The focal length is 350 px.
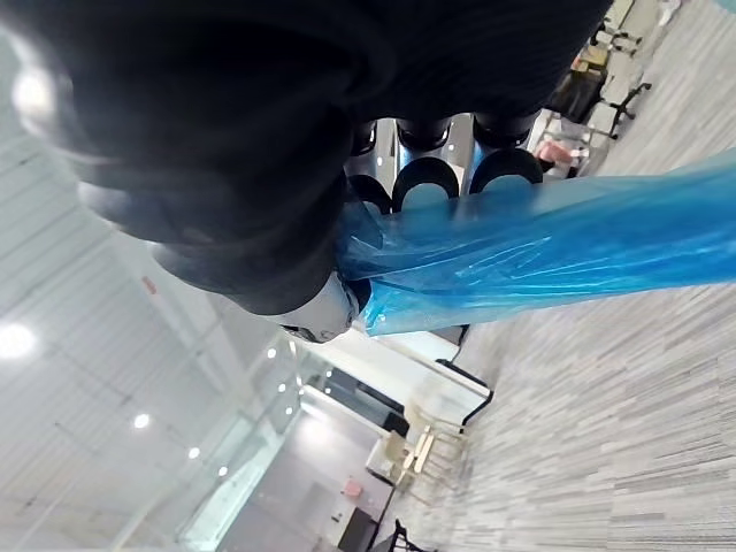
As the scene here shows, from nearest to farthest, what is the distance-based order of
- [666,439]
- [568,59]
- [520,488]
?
[568,59] < [666,439] < [520,488]

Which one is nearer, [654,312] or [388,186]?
[388,186]

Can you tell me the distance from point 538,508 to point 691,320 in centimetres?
118.6

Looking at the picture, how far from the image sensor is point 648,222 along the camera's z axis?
0.319 ft

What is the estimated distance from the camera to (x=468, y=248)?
0.100 metres

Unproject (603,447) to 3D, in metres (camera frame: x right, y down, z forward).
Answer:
(1.089, 0.706, 1.525)

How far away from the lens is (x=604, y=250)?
0.329 feet

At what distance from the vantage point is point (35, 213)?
2.294 metres

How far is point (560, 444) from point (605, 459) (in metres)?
0.429

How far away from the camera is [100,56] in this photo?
36mm

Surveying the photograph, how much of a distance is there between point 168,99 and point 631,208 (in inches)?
4.46

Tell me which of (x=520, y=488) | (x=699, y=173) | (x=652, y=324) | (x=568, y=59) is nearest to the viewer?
(x=568, y=59)

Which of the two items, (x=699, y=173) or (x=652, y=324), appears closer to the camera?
(x=699, y=173)

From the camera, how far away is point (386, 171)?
0.120 metres

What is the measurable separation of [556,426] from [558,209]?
237.2cm

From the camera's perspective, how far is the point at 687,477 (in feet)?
3.454

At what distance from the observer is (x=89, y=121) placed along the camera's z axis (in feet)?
0.132

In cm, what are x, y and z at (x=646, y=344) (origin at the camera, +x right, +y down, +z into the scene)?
(132.3, 25.5, 157.3)

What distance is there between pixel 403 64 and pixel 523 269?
0.232 feet

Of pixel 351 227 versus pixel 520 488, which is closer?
pixel 351 227

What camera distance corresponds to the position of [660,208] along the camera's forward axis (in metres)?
0.097

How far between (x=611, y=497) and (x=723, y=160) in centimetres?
174.5

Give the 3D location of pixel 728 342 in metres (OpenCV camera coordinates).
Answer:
(1.250, 0.180, 1.138)
